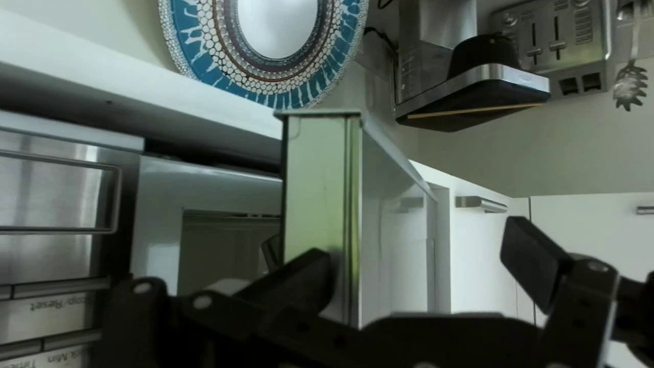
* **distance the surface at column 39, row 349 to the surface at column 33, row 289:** 2 centimetres
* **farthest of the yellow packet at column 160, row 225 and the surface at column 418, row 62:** not in the image
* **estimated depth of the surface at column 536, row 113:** 109 centimetres
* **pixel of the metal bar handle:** column 480, row 204
